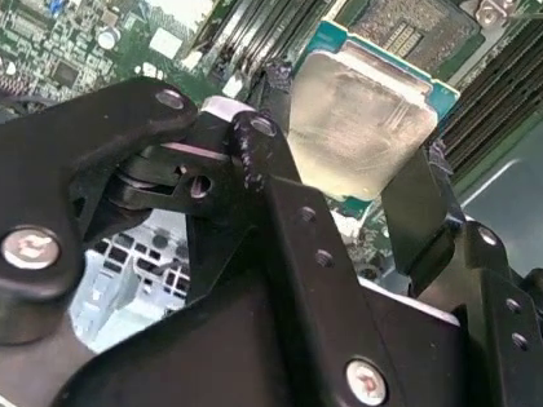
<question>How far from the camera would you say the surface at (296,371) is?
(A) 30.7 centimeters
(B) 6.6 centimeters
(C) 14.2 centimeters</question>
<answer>(B)</answer>
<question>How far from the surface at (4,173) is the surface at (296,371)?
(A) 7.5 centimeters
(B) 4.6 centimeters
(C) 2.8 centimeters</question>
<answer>(B)</answer>
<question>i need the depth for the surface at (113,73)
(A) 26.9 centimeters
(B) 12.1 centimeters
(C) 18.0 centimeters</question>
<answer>(A)</answer>
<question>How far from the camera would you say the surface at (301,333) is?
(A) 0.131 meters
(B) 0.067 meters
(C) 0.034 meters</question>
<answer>(B)</answer>
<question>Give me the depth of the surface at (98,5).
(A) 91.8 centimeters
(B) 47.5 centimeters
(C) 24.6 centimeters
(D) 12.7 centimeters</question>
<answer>(C)</answer>
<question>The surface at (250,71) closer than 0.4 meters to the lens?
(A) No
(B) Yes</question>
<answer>(B)</answer>
